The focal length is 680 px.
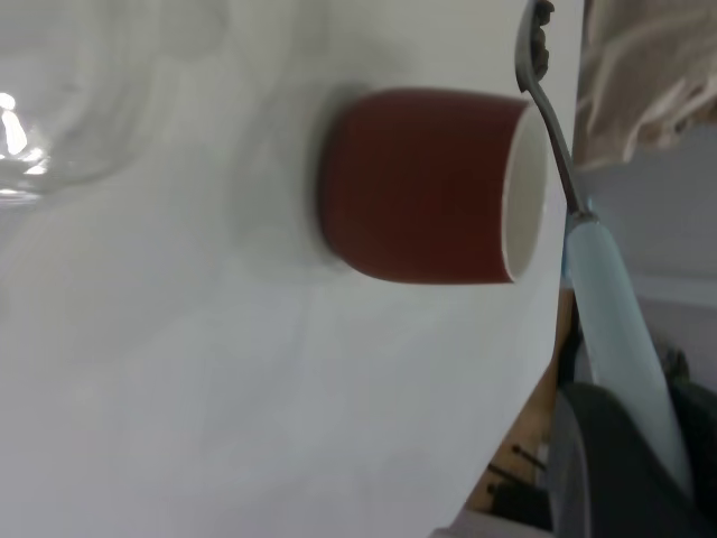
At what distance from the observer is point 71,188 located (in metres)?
0.199

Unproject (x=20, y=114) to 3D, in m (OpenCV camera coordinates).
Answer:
(-0.091, -0.043, 0.182)

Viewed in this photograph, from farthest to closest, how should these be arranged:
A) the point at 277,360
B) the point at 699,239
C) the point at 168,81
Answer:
the point at 699,239, the point at 277,360, the point at 168,81

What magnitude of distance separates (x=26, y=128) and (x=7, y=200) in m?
0.020

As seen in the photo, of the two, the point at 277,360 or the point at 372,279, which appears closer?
the point at 277,360

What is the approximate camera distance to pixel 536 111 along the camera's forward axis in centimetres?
31.0

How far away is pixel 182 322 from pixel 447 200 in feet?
0.387

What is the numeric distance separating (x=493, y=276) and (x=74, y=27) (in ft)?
0.617

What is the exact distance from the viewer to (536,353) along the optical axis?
33.63 inches

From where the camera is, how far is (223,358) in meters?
0.275

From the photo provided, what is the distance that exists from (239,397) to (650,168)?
120.3cm

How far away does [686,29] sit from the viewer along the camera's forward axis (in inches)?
34.91

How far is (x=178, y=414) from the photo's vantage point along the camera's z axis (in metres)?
0.255

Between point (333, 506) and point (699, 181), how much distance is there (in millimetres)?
1137

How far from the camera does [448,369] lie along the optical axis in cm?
54.0

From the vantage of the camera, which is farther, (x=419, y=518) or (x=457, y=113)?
(x=419, y=518)

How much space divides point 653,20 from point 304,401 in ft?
2.600

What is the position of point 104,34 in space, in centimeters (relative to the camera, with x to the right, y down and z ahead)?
(-7.6, -7.1, 20.3)

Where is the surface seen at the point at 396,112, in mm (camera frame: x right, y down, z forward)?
(13, -74, 308)

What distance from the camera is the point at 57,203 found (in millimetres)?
196

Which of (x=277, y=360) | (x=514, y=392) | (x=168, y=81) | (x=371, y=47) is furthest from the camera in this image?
(x=514, y=392)

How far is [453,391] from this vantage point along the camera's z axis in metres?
0.561

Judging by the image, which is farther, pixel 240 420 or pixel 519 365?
pixel 519 365
